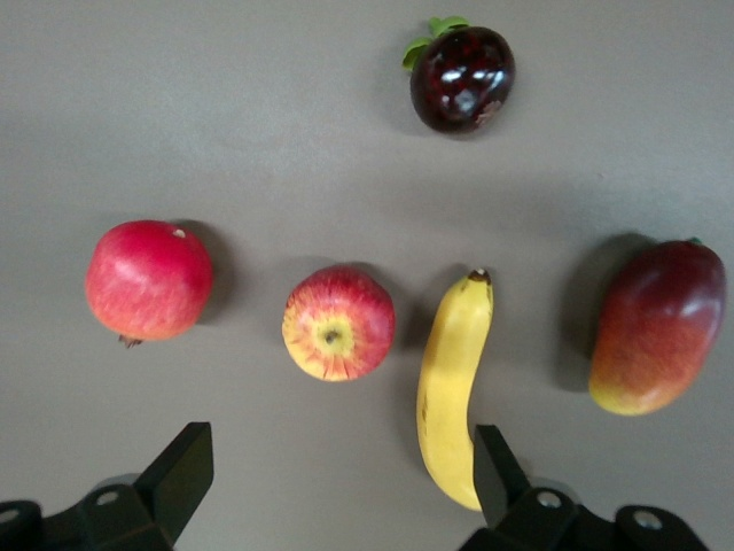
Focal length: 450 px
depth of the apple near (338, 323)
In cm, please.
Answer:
about 27.0 centimeters
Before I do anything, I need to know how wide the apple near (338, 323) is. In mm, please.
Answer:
about 70 millimeters
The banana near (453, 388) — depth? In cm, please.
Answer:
about 30.3 centimeters
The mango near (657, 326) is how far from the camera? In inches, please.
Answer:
about 10.4 inches
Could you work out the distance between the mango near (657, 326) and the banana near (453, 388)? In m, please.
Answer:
about 0.130 meters
